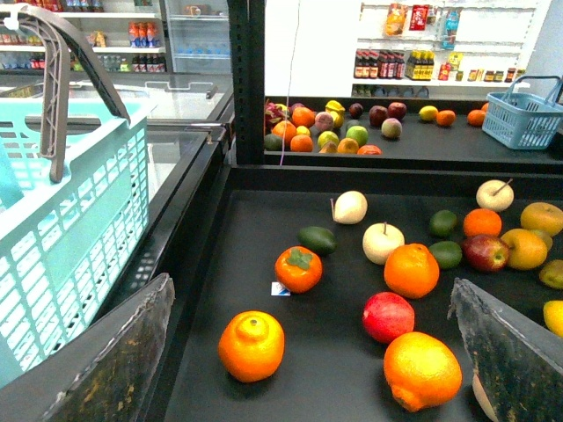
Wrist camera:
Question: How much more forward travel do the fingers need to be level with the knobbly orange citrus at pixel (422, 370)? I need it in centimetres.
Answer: The along-axis distance from the fingertips to the knobbly orange citrus at pixel (422, 370) works out to 20.7 centimetres.

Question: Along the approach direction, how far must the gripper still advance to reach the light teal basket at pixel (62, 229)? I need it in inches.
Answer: The gripper's remaining advance to be level with the light teal basket at pixel (62, 229) is 6.5 inches.

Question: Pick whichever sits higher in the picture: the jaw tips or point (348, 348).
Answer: In the picture, the jaw tips appear higher than point (348, 348).

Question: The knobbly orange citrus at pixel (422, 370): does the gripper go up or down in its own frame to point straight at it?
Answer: In the gripper's own frame, the vertical direction toward the knobbly orange citrus at pixel (422, 370) is down.

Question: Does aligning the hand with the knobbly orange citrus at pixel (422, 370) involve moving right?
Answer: Yes

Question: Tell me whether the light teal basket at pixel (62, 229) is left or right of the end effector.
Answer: Compared with the jaws, the light teal basket at pixel (62, 229) is off to the left.

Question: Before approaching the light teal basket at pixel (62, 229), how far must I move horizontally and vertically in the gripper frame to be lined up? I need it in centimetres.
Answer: Aligning the claw with the light teal basket at pixel (62, 229) in the end effector's frame takes 18.9 centimetres to the left and 8.4 centimetres down.

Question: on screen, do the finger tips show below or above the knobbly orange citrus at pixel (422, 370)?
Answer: The finger tips appear above the knobbly orange citrus at pixel (422, 370) in the picture.

